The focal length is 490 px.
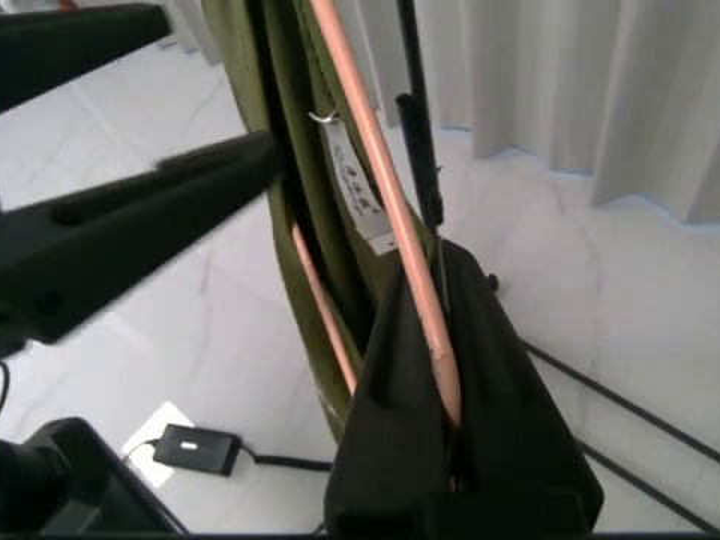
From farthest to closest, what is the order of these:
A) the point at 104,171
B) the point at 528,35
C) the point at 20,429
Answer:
1. the point at 104,171
2. the point at 20,429
3. the point at 528,35

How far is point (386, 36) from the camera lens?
1.489 metres

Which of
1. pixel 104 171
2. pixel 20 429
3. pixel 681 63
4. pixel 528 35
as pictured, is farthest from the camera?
pixel 104 171

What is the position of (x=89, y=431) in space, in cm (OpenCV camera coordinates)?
(-30.2, 18.0, 55.3)

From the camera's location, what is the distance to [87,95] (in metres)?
2.423

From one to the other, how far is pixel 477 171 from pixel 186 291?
1.008 m

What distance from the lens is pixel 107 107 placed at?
7.602ft

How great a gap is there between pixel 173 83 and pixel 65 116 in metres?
0.558

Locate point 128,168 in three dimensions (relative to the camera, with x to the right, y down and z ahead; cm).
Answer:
(-94.1, -41.3, 200.9)

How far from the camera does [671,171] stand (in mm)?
1209

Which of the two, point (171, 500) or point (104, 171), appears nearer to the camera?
point (171, 500)

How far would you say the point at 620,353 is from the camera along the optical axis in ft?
3.736

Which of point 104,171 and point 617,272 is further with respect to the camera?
point 104,171

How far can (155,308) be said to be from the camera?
154.7 centimetres

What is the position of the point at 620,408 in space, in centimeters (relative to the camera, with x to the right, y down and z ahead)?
(59.8, 31.9, 106.9)

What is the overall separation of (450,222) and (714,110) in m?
0.717

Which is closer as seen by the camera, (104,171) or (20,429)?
(20,429)

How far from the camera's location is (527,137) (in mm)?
1448

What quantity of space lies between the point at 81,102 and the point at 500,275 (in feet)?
7.190

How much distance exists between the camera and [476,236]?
1.425 m

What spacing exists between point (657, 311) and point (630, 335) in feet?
0.326

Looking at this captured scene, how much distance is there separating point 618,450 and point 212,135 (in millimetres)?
1791

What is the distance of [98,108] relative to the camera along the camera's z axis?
232.7 cm
